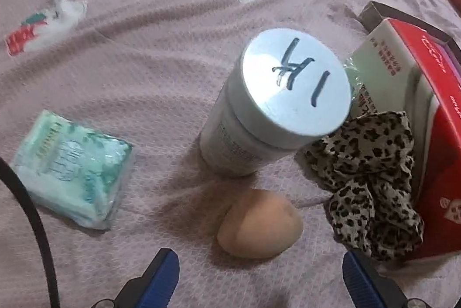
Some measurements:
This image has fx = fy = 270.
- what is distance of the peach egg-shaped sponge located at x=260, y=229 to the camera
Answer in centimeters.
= 13.6
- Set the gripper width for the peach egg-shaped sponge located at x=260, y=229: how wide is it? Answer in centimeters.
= 4.5
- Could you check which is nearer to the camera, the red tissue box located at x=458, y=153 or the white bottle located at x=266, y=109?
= white bottle
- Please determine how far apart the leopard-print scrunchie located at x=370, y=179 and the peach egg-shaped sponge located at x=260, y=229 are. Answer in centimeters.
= 9.1
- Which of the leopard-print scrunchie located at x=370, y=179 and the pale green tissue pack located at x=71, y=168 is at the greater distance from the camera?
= leopard-print scrunchie
